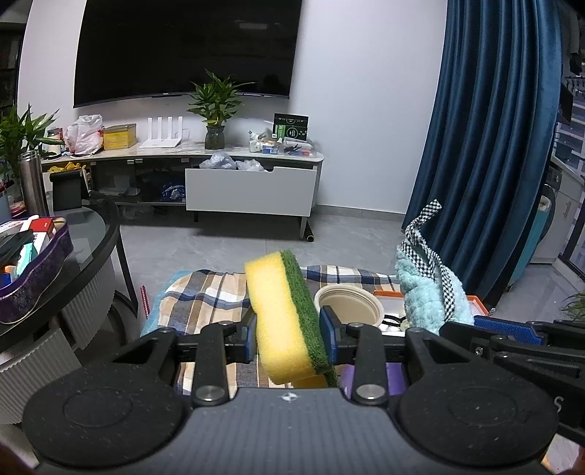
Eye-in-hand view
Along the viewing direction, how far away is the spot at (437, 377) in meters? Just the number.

0.06

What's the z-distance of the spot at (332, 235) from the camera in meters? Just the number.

1.62

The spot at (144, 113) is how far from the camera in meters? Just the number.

1.37

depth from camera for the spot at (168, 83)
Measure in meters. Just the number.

1.26

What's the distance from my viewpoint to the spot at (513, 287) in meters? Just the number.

1.36

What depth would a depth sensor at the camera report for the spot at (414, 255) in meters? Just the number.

0.19

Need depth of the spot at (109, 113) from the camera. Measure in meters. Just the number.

1.32

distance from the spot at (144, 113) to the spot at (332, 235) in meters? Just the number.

1.40

